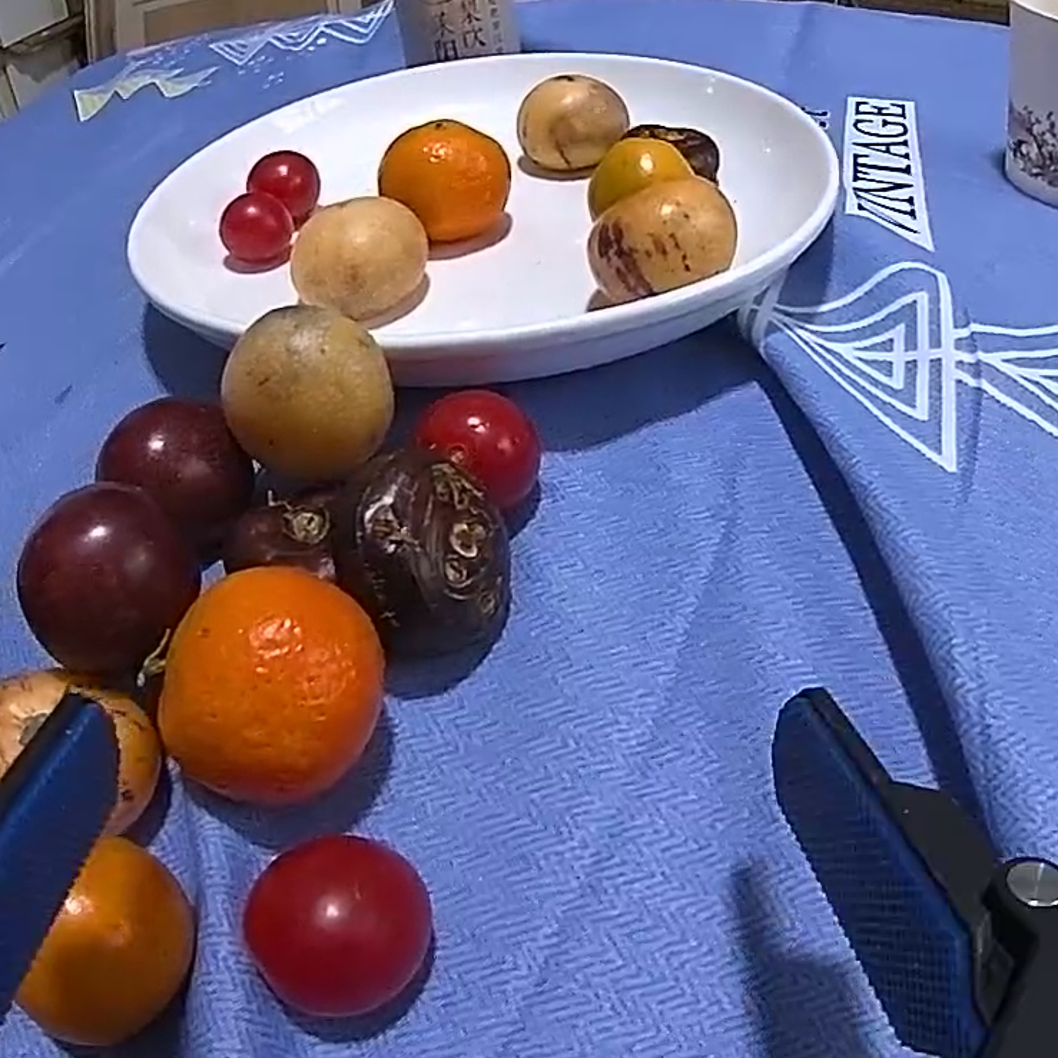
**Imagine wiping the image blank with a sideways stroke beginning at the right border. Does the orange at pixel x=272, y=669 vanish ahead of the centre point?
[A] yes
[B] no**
B

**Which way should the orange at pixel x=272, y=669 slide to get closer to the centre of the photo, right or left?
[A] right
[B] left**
A

